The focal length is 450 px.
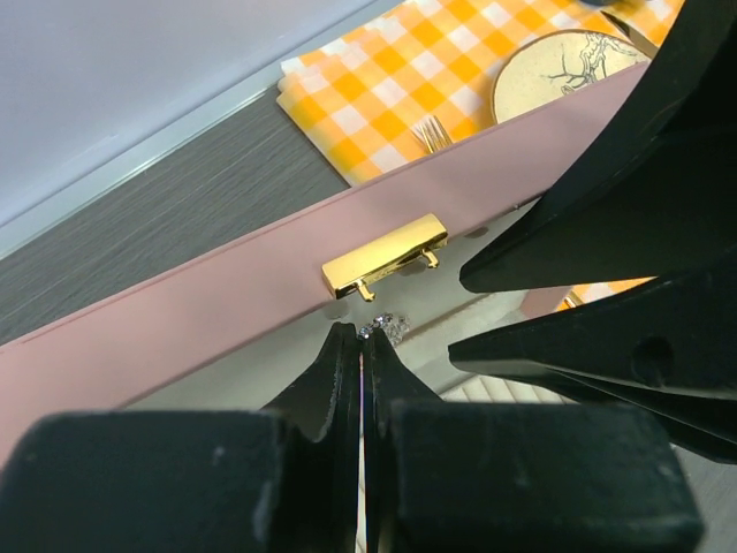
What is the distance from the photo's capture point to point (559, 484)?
31 millimetres

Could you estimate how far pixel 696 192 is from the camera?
0.097 m

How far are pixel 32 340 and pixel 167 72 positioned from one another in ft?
1.075

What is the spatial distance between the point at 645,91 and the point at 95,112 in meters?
0.384

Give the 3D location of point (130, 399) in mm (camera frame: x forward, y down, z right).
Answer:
(103, 28, -55)

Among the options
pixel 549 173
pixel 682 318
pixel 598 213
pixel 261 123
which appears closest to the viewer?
pixel 682 318

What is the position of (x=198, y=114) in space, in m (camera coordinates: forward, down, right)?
(0.399, -0.146, -0.152)

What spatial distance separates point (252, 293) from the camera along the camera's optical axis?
0.113 m

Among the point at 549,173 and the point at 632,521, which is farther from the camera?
the point at 549,173

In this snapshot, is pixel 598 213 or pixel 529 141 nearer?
pixel 598 213

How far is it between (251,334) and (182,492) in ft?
0.265

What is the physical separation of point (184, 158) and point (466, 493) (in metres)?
0.401

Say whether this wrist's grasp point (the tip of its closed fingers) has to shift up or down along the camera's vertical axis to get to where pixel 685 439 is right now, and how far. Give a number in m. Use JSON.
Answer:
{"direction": "down", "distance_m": 0.022}

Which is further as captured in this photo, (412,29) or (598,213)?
(412,29)

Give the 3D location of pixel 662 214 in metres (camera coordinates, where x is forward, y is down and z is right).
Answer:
(0.106, -0.015, 0.069)

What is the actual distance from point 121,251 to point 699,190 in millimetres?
366

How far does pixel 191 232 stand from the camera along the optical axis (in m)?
0.360

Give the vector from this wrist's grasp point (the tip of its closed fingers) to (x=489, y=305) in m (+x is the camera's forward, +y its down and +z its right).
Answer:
(0.101, -0.003, 0.070)

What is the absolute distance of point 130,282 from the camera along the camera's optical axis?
344 millimetres

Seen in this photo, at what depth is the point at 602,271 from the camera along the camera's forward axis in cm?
13.5

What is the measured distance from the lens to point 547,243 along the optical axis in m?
0.124

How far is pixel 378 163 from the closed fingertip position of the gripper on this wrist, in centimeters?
26.6

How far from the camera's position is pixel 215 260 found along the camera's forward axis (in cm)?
11.6

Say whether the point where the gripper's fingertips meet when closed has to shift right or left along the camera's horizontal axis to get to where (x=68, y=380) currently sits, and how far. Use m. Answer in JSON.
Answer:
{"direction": "left", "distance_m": 0.067}

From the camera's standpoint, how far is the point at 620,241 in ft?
0.389

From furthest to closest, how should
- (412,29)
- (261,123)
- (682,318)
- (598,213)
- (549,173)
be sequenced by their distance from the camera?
1. (412,29)
2. (261,123)
3. (549,173)
4. (598,213)
5. (682,318)
